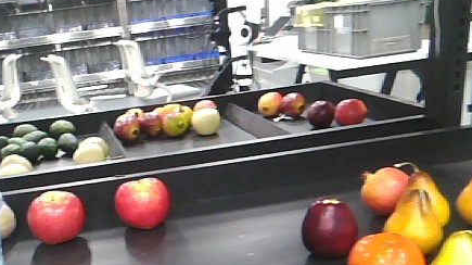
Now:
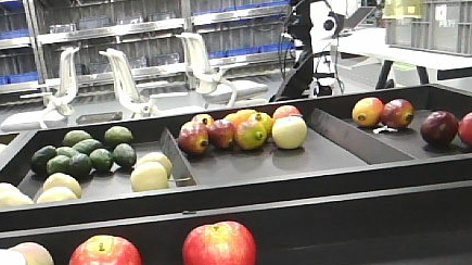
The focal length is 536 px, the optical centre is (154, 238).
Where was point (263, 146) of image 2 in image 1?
[185, 133]
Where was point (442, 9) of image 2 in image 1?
[339, 18]
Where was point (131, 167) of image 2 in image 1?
[74, 151]
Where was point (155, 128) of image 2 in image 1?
[95, 122]
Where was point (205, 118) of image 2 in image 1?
[137, 112]
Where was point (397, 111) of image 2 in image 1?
[292, 102]
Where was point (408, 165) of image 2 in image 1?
[286, 138]
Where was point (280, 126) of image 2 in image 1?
[198, 116]
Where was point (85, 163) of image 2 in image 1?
[34, 149]
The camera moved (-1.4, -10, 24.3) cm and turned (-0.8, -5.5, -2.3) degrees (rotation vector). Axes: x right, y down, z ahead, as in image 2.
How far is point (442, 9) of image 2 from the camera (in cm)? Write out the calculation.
Match in image 1: (339, 18)
Lens distortion: small
With the camera's turn undone = (339, 18) rotated by (0.8, 5.5, 2.3) degrees = (409, 9)
Disparity in x = 409 - 442 = -33 px
Pixels from centre = 409 - 154 = 255 px
Depth = (focal length × move right - pixels from centre × move ahead) / disparity = (536 × (-1.4) - 255 × 24.3) / (-33) = (-750.4 - 6196.5) / (-33) = -6946.9 / (-33) = 210.5 cm
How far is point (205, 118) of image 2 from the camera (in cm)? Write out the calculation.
Match in image 1: (137, 112)
Lens distortion: small
With the camera's turn undone = (137, 112) rotated by (0.8, 5.5, 2.3) degrees = (194, 104)
Disparity in y = 104 - 118 = -14 px
Pixels from centre = 104 - 238 = -134 px
Depth = (focal length × move down - pixels from centre × move ahead) / disparity = (536 × (-10) - (-134) × 24.3) / (-14) = (-5360 - (-3256.2)) / (-14) = -2103.8 / (-14) = 150.3 cm
